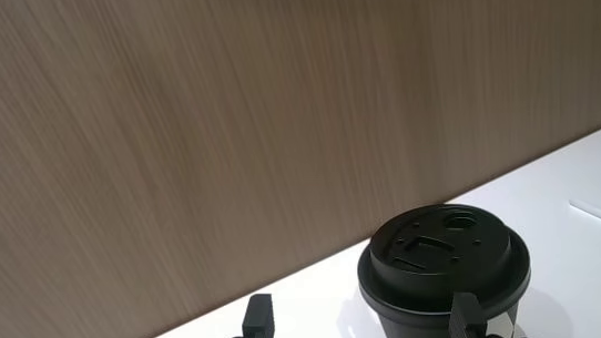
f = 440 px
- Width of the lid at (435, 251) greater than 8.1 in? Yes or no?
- no
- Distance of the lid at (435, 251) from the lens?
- That's 0.226 m.
